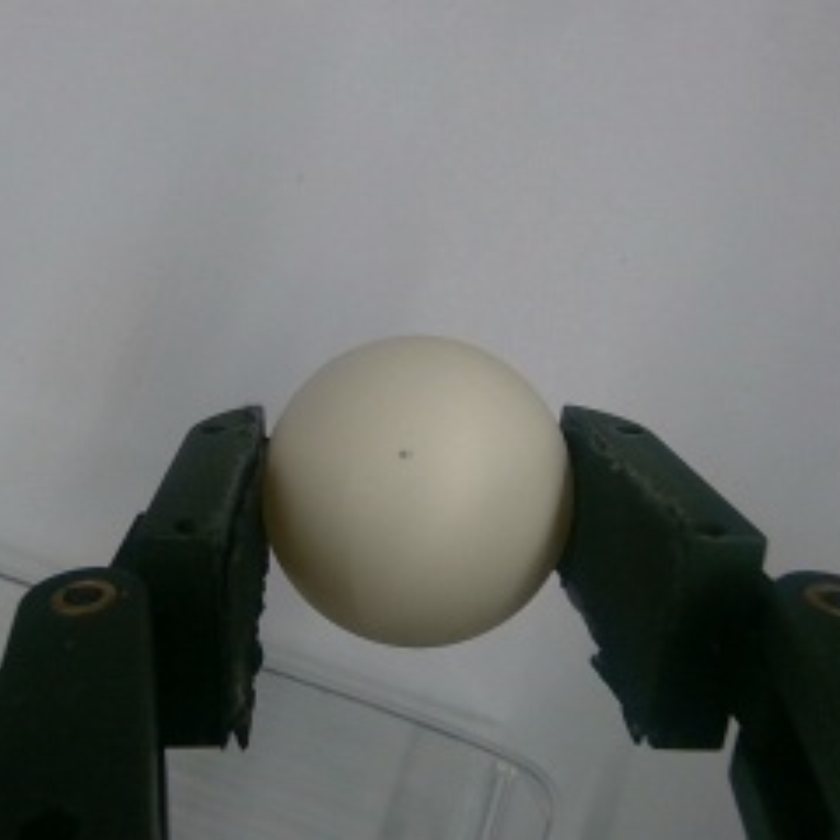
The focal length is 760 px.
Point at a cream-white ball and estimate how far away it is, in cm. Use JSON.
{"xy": [418, 491], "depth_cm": 7.3}
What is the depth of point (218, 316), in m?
0.285
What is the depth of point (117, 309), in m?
0.290
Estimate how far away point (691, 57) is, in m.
0.290
